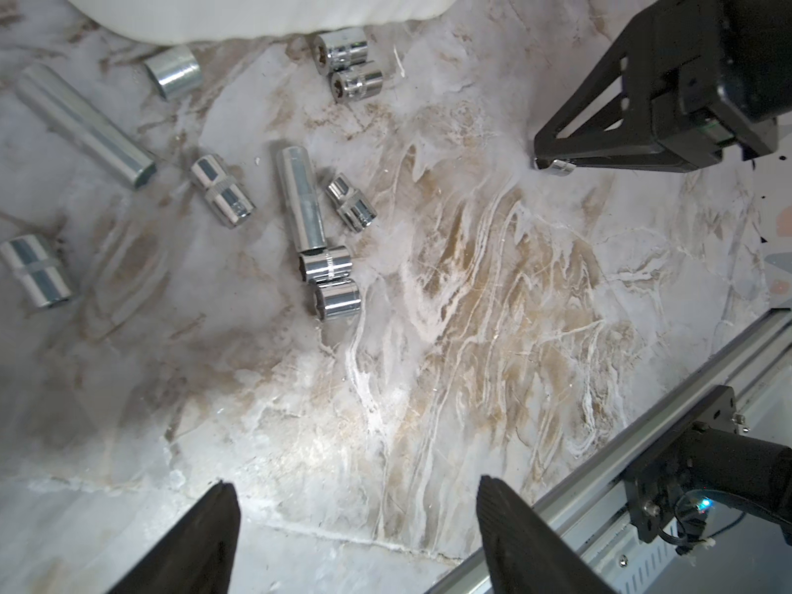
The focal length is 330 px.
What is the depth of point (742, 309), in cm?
39.7
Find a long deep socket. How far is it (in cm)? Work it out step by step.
Position in the image: (45, 91)
Opposite edges: (71, 141), (98, 111)
Size in the image = sqrt((98 - 71)^2 + (141 - 111)^2) = 40 px
Physical size ≈ 1.6 cm
Depth = focal length * physical size / size in the image = 330 * 1.6 / 40 = 13.2 cm
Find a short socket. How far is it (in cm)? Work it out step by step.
Position in the image: (356, 83)
Opposite edges: (331, 91), (382, 74)
Size in the image = sqrt((382 - 331)^2 + (91 - 74)^2) = 54 px
Physical size ≈ 3.0 cm
Depth = focal length * physical size / size in the image = 330 * 3.0 / 54 = 18.3 cm
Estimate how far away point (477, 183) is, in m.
0.23
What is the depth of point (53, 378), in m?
0.14
